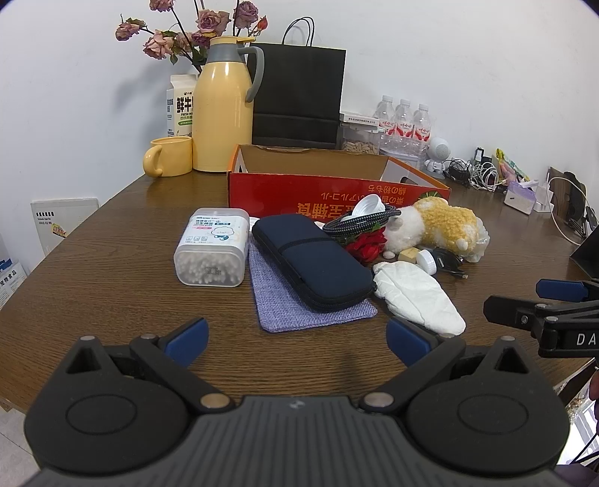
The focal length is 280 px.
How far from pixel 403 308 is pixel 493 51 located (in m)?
1.084

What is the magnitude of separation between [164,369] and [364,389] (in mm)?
142

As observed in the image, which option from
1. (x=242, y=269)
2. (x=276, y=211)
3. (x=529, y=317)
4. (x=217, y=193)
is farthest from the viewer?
(x=217, y=193)

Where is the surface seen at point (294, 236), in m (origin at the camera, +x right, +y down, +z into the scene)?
(-0.004, -0.014, 0.274)

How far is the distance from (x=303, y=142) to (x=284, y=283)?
542 millimetres

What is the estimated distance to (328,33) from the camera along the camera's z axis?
2.097 feet

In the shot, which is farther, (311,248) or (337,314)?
(311,248)

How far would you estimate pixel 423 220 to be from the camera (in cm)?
31.3

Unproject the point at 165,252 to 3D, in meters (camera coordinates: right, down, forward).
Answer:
(-0.150, 0.002, 0.292)

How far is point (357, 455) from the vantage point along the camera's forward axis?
4.2 cm

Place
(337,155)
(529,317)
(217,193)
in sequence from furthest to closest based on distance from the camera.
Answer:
(337,155) > (217,193) > (529,317)

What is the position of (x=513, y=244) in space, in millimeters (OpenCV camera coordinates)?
(407, -12, 413)

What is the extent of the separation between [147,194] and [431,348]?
1.631 feet

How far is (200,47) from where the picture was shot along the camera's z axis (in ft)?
1.726

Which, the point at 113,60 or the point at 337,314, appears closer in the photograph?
the point at 337,314

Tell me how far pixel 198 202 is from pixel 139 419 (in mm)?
417

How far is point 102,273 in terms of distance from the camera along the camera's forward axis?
0.244 metres

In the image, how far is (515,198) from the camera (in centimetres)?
64.2

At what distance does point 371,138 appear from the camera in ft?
2.278

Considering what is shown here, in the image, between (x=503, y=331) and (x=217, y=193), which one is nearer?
(x=503, y=331)

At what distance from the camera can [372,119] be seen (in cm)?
64.0

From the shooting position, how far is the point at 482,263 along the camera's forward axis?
0.336 metres

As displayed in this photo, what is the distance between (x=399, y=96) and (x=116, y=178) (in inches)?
38.57
